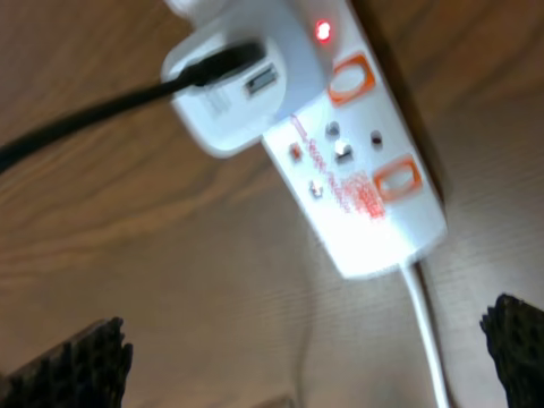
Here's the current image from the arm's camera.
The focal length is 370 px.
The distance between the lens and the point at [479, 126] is 0.17 m.
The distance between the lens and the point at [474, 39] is 0.16 m.
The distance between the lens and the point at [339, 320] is 0.27 m.
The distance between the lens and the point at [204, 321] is 0.32 m.
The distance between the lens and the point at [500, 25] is 0.15 m.
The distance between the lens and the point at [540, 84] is 0.16 m.
